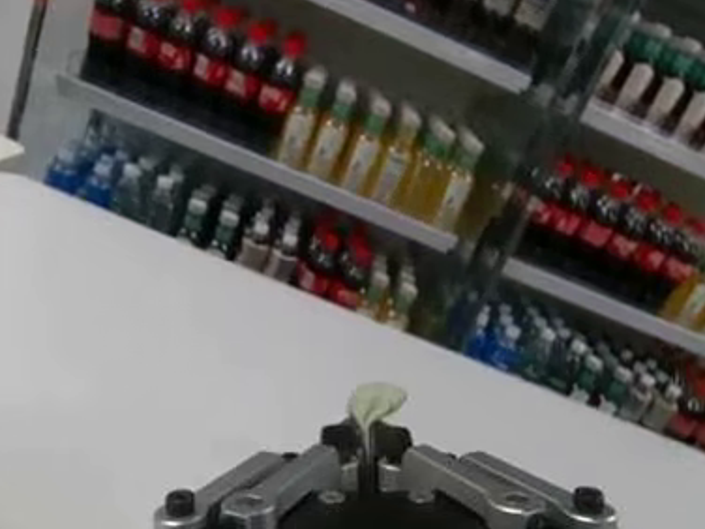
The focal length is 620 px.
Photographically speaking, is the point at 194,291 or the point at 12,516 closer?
the point at 12,516

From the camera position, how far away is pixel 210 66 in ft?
4.147

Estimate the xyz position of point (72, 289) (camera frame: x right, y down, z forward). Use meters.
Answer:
(-0.183, 0.017, 0.395)

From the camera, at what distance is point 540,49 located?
1.301 meters

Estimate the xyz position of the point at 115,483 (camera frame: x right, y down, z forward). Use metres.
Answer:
(-0.106, 0.097, 0.267)

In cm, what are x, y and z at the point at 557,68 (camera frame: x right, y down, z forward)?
(39.9, -38.0, 121.8)

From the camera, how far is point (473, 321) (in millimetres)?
1310

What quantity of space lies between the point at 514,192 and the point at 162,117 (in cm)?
73.5

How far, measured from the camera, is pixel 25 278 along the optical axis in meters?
0.383

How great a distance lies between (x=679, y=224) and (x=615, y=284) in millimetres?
189

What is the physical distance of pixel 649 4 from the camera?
1.496 m

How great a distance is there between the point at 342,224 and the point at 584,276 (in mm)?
582

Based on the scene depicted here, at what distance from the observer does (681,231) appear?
1413mm

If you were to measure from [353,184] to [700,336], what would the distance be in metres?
0.876

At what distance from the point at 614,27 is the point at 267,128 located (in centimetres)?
70.2

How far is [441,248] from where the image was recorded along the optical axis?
1.377 metres

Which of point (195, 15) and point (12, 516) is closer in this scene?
point (12, 516)

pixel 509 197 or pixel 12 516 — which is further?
pixel 509 197

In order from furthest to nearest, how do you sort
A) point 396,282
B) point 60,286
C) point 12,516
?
point 396,282
point 60,286
point 12,516

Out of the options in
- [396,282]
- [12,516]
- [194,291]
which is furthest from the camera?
[396,282]

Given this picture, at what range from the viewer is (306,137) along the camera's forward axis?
131.6 centimetres

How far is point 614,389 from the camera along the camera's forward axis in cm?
148.7

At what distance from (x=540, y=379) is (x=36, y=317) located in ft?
4.368
